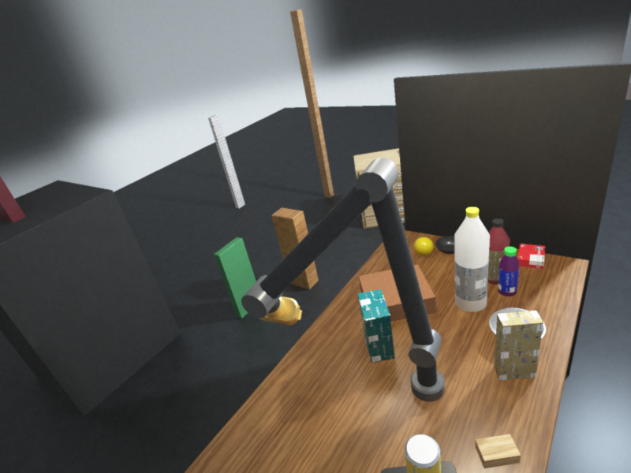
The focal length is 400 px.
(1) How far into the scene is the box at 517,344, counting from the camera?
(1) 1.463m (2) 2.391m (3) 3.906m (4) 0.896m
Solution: (4)
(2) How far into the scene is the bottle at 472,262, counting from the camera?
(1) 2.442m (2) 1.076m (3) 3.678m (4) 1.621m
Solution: (2)
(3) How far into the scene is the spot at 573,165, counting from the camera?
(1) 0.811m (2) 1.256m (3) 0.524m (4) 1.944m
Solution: (2)
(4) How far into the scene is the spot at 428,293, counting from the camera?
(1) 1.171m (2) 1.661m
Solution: (1)
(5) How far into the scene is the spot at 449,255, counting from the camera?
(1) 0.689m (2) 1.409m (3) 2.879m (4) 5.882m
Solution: (2)
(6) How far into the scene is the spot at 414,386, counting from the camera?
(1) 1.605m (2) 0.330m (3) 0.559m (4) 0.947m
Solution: (4)
